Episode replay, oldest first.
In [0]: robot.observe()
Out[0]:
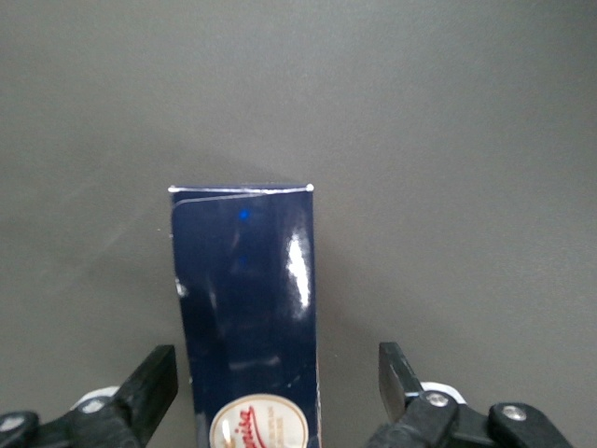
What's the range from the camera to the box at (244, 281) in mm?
around 118mm

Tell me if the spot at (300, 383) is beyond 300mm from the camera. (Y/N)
N

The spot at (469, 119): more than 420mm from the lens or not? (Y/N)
N

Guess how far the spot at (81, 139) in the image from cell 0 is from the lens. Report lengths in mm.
around 222mm

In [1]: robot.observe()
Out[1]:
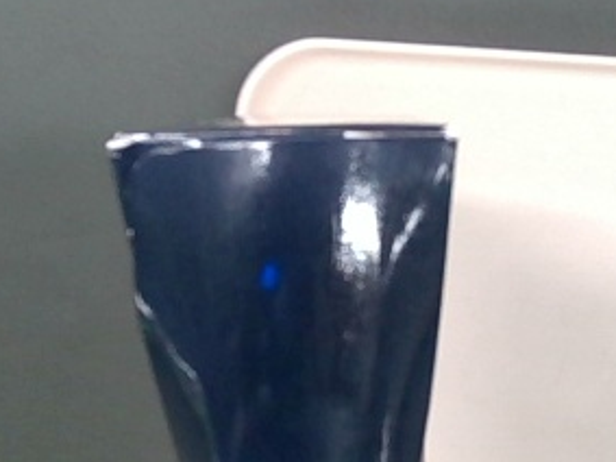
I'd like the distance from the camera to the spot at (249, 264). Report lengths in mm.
around 111mm

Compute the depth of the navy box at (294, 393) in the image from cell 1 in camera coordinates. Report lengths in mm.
around 112mm

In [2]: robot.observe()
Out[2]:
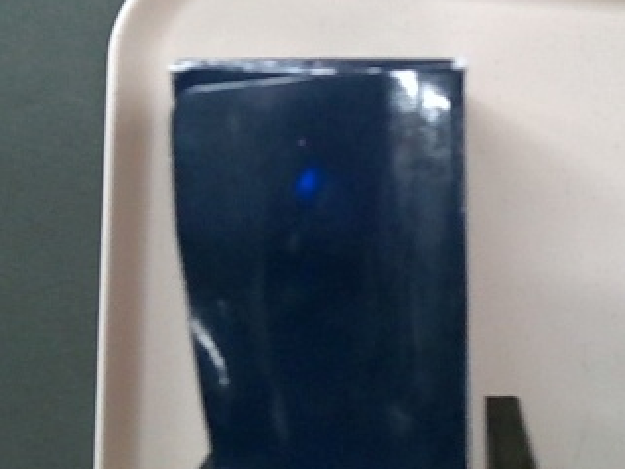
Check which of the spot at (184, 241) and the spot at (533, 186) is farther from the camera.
the spot at (533, 186)

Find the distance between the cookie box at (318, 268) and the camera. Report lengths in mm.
around 110mm

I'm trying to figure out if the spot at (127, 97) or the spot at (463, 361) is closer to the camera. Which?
the spot at (463, 361)

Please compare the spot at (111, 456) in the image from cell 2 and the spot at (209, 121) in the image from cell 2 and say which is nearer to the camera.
the spot at (209, 121) in the image from cell 2

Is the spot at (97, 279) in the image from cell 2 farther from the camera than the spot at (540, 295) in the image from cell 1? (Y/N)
N

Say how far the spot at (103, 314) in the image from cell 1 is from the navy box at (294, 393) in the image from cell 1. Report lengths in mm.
around 283mm

